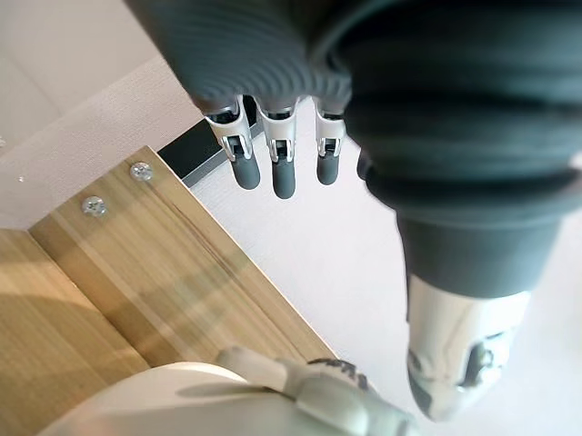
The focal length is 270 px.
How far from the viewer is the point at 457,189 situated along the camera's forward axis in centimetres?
5.1

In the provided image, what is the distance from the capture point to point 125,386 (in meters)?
0.073

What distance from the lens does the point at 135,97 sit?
13.4cm

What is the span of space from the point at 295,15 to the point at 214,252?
0.088 metres

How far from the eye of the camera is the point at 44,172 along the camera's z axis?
114 mm

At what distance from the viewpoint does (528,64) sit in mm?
39

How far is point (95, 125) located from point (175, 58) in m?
0.096

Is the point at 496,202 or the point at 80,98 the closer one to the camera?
the point at 496,202

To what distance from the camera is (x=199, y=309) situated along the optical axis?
4.28 inches

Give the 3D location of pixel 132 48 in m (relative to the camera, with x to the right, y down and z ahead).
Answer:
(-0.079, -0.084, 0.130)

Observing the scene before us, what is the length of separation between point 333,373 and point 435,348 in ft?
0.095

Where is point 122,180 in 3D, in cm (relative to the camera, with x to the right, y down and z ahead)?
(-7.2, -1.8, 11.2)

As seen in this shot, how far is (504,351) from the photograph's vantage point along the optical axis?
0.068 metres

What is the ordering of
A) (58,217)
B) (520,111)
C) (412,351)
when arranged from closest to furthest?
1. (520,111)
2. (412,351)
3. (58,217)

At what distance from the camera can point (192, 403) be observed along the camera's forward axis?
68mm

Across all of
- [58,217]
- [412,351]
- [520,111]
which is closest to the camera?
[520,111]

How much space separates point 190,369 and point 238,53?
8.4cm

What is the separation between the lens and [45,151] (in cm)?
11.7

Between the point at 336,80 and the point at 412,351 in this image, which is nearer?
the point at 336,80

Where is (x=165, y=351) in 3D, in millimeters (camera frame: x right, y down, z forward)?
(-50, 48, 104)

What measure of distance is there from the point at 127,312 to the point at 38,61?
0.375 feet

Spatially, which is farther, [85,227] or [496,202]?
[85,227]

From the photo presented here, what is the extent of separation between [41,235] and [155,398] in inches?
3.19
